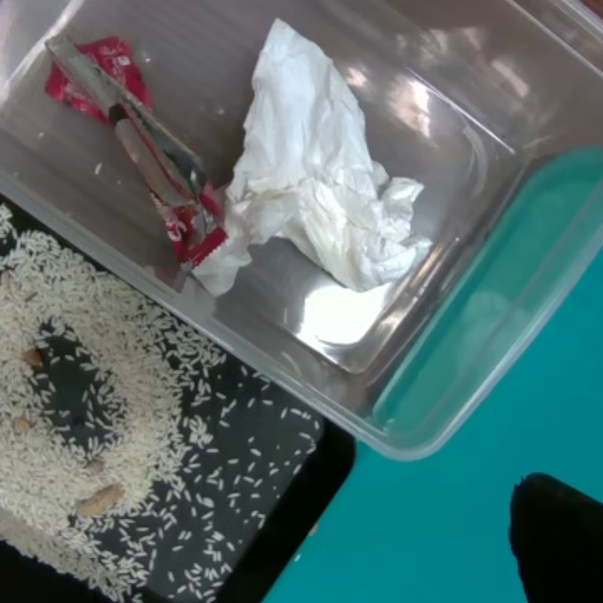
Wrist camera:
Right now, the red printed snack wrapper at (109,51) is 26.1 centimetres from the gripper tips.
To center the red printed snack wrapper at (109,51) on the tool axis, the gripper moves 7.6 centimetres left and 6.6 centimetres up.
